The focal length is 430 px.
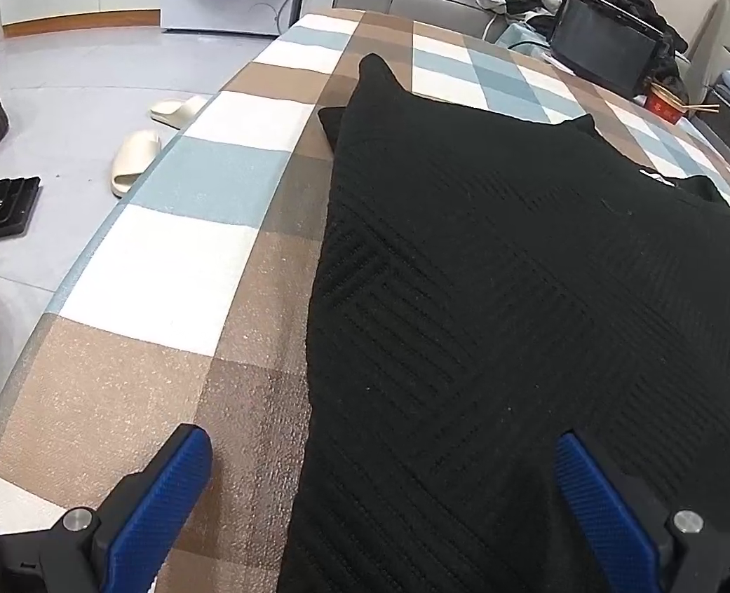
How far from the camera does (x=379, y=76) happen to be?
29.8 centimetres

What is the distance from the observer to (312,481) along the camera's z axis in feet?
0.38

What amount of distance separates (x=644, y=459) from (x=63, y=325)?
0.25 metres

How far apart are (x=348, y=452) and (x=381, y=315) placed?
5.3cm

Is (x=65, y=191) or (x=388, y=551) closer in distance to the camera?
(x=388, y=551)

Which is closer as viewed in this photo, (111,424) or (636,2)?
(111,424)

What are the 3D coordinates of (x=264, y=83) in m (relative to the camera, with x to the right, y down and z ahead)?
(-0.083, -0.172, 0.316)

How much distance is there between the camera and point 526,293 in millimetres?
186

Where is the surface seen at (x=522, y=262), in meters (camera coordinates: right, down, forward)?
(0.075, -0.017, 0.199)

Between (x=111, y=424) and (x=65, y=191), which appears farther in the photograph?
(x=65, y=191)

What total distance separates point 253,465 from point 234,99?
0.26m

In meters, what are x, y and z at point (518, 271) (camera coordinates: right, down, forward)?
(0.071, -0.012, 0.193)

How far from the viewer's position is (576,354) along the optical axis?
0.557 ft

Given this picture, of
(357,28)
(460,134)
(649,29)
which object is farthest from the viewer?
(649,29)

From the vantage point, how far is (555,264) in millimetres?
204

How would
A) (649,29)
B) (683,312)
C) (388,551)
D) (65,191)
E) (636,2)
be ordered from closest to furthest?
(388,551) → (683,312) → (649,29) → (65,191) → (636,2)

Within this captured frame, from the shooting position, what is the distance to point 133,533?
69 millimetres

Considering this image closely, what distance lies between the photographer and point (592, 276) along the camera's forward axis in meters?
0.21

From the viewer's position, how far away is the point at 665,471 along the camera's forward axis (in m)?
0.14

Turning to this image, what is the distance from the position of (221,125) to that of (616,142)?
1.291 feet

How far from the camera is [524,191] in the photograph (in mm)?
243

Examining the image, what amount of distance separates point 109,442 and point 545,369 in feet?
0.55

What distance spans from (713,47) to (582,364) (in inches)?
126.08
